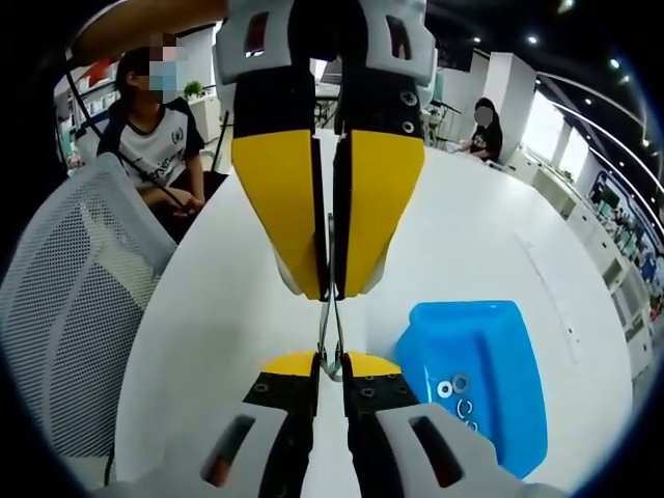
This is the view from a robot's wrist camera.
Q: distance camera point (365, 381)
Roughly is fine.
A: 8 centimeters
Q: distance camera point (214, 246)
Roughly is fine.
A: 23 centimeters
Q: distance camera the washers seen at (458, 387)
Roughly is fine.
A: 14 centimeters
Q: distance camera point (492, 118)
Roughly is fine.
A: 139 centimeters
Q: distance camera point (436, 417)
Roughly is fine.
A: 5 centimeters
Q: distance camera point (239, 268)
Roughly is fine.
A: 22 centimeters
